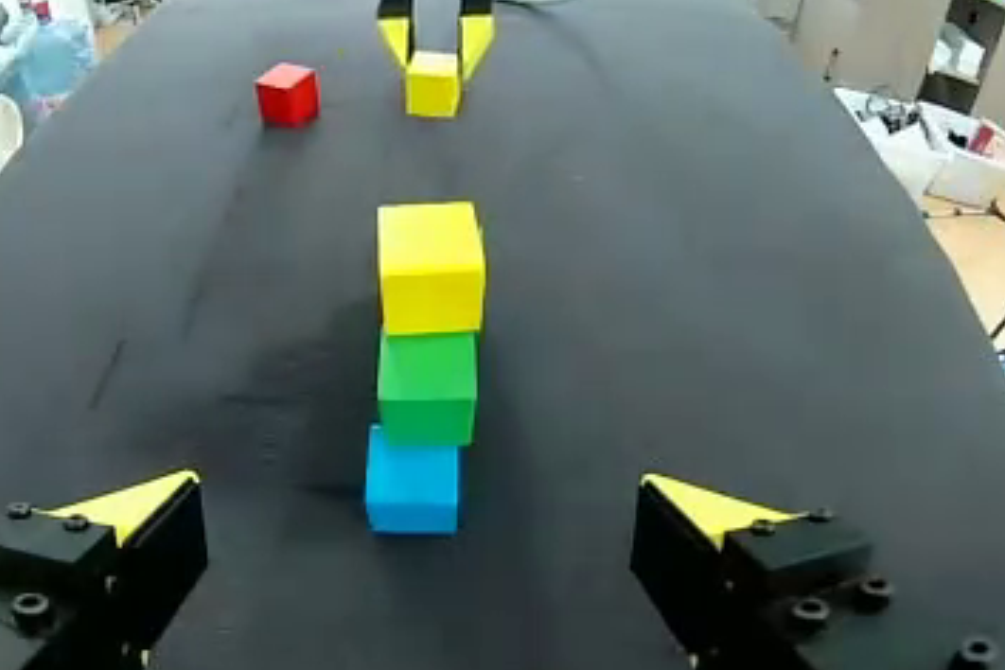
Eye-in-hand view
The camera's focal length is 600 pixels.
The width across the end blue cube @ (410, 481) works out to 3 cm.
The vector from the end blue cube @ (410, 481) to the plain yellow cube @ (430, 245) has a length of 8 cm.
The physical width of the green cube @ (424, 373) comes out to 3 cm.
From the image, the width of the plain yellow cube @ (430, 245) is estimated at 3 cm.
